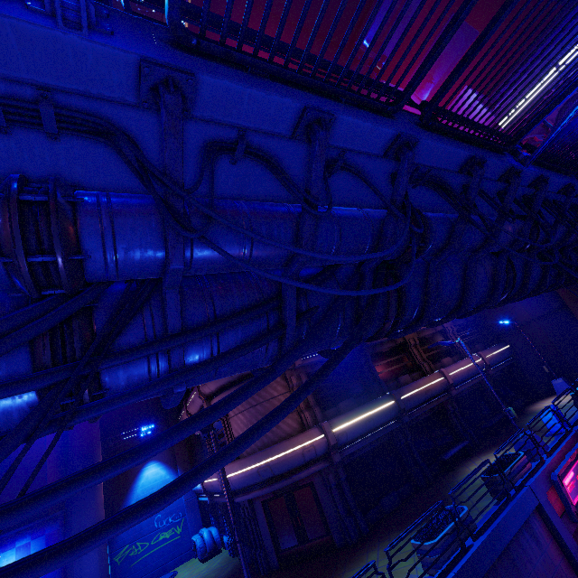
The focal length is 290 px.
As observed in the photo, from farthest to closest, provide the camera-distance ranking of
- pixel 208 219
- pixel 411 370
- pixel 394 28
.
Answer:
pixel 411 370 → pixel 394 28 → pixel 208 219

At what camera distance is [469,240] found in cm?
590

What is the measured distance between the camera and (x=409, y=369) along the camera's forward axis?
19.7 metres

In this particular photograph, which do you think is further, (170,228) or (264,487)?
(264,487)

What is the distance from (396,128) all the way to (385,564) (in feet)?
43.1

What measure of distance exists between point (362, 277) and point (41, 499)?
170 inches

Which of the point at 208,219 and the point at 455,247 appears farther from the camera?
the point at 455,247

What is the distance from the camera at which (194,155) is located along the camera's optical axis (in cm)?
307

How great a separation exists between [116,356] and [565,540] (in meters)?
14.8

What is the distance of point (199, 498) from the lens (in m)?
21.2

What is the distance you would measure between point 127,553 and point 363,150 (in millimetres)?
26673

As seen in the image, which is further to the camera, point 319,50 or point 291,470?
point 319,50

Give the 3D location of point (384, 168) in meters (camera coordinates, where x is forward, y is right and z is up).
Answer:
(4.39, 1.45, 1.83)

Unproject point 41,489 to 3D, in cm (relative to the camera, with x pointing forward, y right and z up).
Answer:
(201, -171, -139)

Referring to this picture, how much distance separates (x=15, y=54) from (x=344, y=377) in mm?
17449

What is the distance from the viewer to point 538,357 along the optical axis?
2264 centimetres

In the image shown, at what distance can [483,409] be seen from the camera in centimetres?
2061

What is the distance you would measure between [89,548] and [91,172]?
3.12 m

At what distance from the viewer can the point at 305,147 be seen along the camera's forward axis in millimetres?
3512

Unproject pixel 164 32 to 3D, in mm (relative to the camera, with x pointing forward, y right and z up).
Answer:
(2488, -1069, 2212)

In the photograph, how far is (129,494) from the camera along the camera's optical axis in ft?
66.4

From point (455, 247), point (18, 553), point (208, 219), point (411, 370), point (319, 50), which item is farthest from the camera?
point (319, 50)

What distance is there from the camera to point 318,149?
3.08 metres
